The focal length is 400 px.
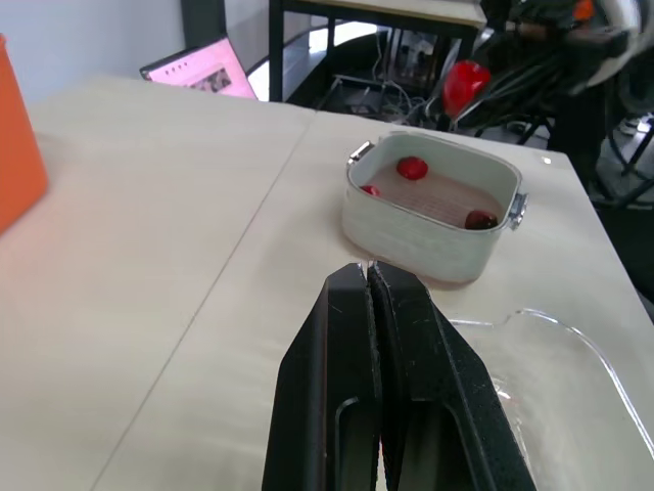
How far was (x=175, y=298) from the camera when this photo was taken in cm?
33.2

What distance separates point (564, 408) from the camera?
11.26 inches

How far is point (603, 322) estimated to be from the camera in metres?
0.357

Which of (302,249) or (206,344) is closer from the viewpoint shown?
(206,344)

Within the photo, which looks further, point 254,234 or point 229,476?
point 254,234

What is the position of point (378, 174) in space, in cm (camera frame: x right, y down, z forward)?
(5.1, -7.4, 42.9)

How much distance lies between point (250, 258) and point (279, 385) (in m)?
0.319

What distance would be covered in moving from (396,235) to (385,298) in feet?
0.910

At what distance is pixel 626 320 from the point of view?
1.195 feet

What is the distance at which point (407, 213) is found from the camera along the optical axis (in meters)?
0.326

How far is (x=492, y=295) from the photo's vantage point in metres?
0.367

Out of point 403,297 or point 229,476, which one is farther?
point 229,476

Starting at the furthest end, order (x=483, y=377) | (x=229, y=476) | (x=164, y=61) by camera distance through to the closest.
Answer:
(x=164, y=61) > (x=229, y=476) > (x=483, y=377)

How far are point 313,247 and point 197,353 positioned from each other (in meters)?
0.150

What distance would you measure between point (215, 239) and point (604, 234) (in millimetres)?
439

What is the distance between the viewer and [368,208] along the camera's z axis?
1.135 feet

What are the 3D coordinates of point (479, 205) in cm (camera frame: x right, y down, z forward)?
(15.8, -4.1, 42.5)

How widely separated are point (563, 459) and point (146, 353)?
29.4 cm

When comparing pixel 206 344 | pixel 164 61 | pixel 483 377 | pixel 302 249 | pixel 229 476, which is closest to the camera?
pixel 483 377

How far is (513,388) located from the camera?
29.5 centimetres

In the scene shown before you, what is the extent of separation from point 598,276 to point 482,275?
5.07 inches

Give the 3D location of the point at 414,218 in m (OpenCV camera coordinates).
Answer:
(0.068, -0.021, 0.325)

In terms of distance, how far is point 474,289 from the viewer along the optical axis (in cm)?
37.1
